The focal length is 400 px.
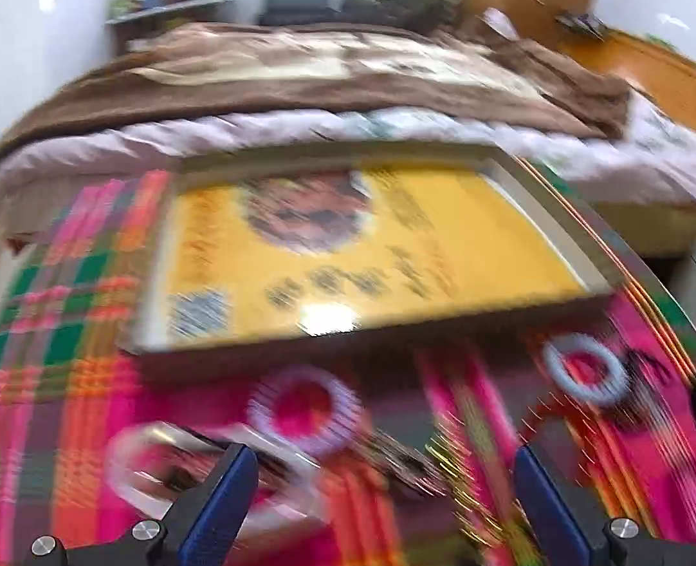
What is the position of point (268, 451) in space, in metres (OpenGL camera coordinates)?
(-0.031, -0.061, -0.136)

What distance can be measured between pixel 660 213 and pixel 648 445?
34.45 inches

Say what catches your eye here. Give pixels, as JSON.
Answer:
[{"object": "coiled hair tie", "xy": [306, 412]}, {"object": "clear bangle", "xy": [148, 463]}]

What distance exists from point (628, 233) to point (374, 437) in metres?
0.928

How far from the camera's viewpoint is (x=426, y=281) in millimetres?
263

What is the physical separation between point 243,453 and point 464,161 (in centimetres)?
38.2

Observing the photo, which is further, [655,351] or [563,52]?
[563,52]

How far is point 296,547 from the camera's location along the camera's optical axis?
0.458 feet

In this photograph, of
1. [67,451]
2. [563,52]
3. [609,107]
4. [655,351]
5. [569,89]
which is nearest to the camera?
[67,451]

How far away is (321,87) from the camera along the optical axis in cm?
76.9

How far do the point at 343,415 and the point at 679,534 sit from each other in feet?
0.683

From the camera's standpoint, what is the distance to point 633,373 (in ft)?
0.707

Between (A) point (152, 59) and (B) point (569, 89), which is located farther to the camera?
(B) point (569, 89)

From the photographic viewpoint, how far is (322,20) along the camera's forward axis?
2.214m

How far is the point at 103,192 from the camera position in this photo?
355mm

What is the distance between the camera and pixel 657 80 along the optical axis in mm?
1141

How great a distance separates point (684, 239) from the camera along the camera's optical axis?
780 mm

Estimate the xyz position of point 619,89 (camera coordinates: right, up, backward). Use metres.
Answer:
(0.900, 0.718, -1.015)
